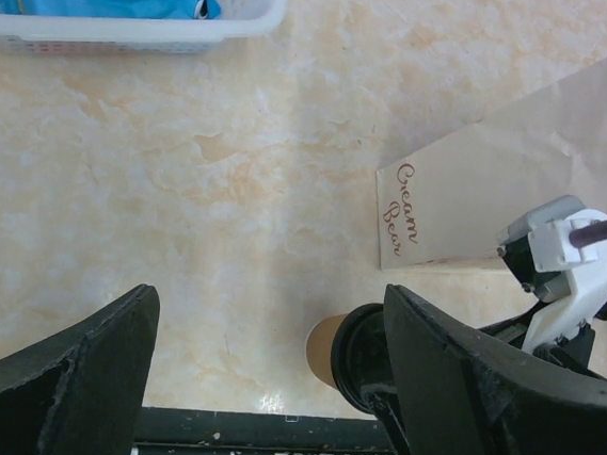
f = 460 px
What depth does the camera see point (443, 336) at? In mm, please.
roughly 103 mm
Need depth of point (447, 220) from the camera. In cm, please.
roughly 41.3 cm
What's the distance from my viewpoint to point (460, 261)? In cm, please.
roughly 42.5 cm
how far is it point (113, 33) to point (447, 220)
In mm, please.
roughly 305 mm
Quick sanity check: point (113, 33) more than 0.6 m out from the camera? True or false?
false
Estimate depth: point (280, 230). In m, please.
roughly 0.460 m
